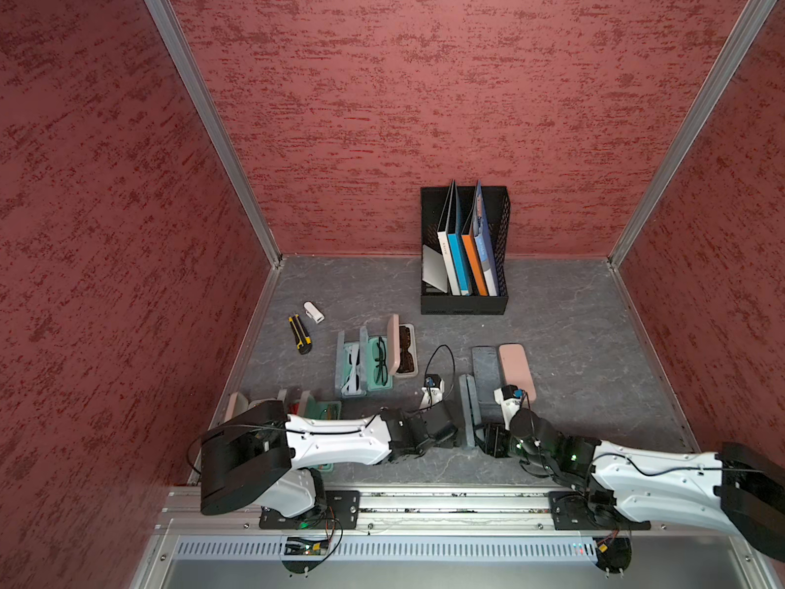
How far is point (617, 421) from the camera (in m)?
0.882
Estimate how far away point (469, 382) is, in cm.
85.6
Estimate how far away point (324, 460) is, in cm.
49.9
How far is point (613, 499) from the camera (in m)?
0.635
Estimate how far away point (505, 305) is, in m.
1.046
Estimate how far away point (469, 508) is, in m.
0.770
